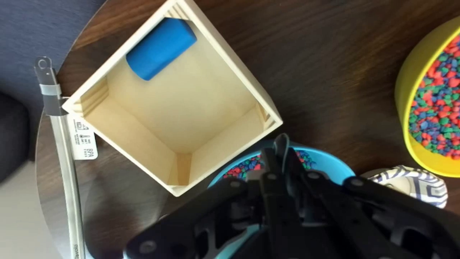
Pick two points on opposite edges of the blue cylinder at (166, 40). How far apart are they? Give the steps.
Physical size ≈ 6.5 cm
Opposite edges: (132, 70), (187, 23)
Apparent size = √((187 - 132)² + (70 - 23)²) = 72 px
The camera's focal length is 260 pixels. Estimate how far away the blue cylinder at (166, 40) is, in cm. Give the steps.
Depth = focal length × physical size / apparent size = 260 × 6.5 / 72 = 23.5 cm
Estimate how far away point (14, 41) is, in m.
0.837
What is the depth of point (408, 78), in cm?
24.2
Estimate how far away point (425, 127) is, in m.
0.284
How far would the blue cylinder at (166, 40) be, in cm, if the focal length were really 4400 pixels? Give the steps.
Depth = focal length × physical size / apparent size = 4400 × 6.5 / 72 = 397.2 cm
